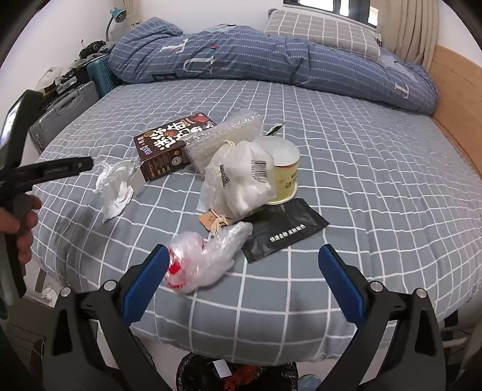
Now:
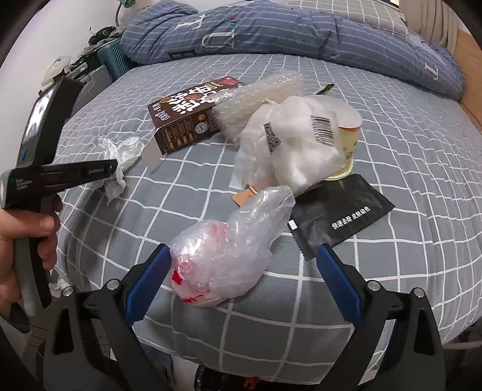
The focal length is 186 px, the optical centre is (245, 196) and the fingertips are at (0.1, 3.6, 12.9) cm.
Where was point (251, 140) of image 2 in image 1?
[212, 174]
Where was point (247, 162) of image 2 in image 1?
[209, 191]
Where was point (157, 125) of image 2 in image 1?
[141, 158]
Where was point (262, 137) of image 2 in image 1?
[219, 174]
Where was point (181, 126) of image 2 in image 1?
[161, 160]
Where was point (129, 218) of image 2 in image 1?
[121, 232]
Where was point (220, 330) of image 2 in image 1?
[189, 312]
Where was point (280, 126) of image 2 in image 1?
[229, 168]
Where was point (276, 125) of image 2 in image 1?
[227, 167]
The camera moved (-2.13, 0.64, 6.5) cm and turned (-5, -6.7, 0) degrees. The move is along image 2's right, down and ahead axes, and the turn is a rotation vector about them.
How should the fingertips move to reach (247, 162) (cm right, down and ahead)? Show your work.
Match in image 1: (209, 191)
Lens distortion: small
With the camera's turn undone = (209, 191) rotated by (5, 6.7, 0) degrees = (231, 175)
Disparity in x = 231 - 247 = -16 px
Pixels from centre = 231 - 245 = -14 px
Depth = (focal length · move right - pixels from centre · move ahead) / disparity = (186 · (-2.13) - (-14) · 6.5) / (-16) = (-396.18 - (-91)) / (-16) = -305.18 / (-16) = 19.1 cm
Right of the camera = (x - centre x) · depth / focal length = (247 - 245) · 19.1 / 186 = 0.2 cm
Down from the camera = (y - centre y) · depth / focal length = (162 - 196) · 19.1 / 186 = -3.5 cm
Offset = (right, down, depth) - fingertips = (0.2, -3.5, 19.1) - (0.1, 3.6, 12.9) = (0.1, -7.1, 6.2) cm
Between the fingers? no
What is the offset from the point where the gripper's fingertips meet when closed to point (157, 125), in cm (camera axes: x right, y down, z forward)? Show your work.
Match in image 1: (141, 158)
Lens distortion: too large to triangulate
Estimated depth ≈ 19.9 cm
Right of the camera ≈ -10.9 cm
Down from the camera ≈ -8.7 cm
Offset = (right, down, depth) - fingertips = (-10.9, -8.7, 19.9) - (0.1, 3.6, 12.9) = (-11.0, -12.3, 7.0) cm
Between the fingers? no
